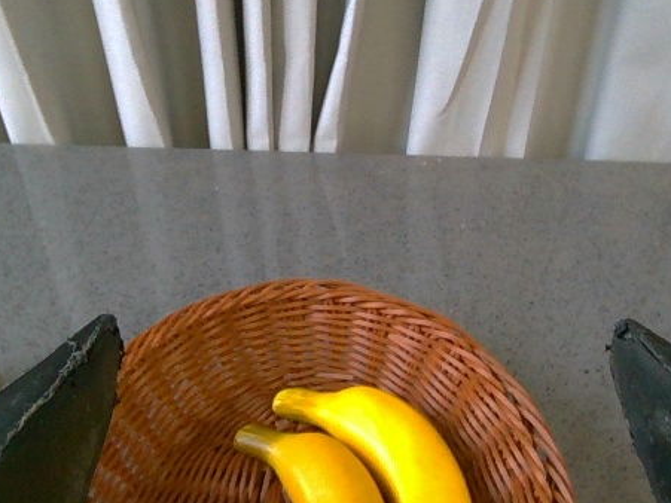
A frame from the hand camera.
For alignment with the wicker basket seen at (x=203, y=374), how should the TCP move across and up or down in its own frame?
0.074 metres left, 0.186 metres down.
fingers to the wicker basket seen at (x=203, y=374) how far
About 0.261 metres.
